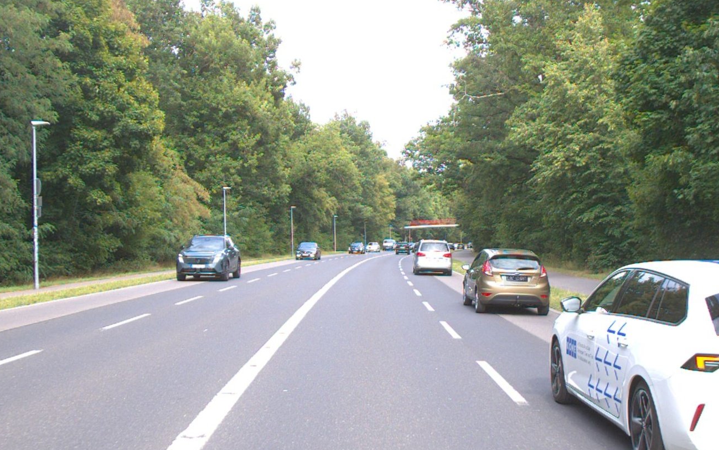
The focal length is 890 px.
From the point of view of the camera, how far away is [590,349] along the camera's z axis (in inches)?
309

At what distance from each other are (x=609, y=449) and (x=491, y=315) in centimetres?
1310

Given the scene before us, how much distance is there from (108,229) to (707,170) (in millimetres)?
33302

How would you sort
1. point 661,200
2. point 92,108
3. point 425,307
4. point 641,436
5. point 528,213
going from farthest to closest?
point 528,213 → point 92,108 → point 661,200 → point 425,307 → point 641,436

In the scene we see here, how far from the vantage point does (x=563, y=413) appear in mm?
8423

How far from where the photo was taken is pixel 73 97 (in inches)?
1410

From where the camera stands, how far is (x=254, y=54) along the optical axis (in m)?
73.7

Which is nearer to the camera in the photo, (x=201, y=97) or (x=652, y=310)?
(x=652, y=310)

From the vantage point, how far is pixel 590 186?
41.5m

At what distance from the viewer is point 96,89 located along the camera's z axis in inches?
1496

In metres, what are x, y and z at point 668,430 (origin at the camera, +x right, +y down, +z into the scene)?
(2.06, 1.31, 5.93)

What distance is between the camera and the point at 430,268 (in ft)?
142

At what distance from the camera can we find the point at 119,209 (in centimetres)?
4780

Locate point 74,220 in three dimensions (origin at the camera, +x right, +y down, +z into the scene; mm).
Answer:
(-14174, -197, 44472)

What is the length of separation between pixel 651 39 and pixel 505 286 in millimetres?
12141

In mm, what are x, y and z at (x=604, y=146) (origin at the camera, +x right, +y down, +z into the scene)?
(10991, -3364, 40140)

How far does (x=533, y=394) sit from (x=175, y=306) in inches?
503

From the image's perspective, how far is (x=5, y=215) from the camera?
116ft

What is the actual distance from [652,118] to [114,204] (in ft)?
97.3

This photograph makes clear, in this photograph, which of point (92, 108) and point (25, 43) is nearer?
point (25, 43)

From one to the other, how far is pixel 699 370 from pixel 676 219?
29280mm

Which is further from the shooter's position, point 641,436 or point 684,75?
point 684,75

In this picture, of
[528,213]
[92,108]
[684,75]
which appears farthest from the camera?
[528,213]
